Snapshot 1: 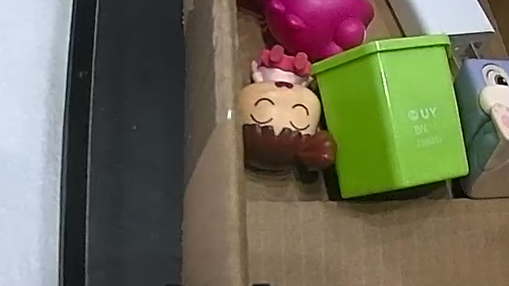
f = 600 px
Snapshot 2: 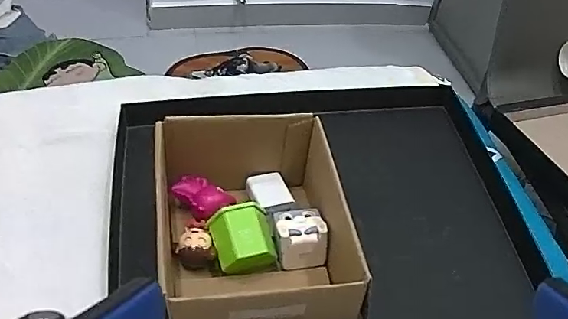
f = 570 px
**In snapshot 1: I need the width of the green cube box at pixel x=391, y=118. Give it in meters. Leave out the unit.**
0.047

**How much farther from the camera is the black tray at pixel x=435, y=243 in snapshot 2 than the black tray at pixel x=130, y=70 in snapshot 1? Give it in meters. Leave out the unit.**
0.338

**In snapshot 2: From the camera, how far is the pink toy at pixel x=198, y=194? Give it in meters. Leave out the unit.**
0.534

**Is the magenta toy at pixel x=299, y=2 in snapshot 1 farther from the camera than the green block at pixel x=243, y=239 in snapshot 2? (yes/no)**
no

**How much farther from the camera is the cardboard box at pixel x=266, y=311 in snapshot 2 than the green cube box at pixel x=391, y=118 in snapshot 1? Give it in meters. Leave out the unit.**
0.219

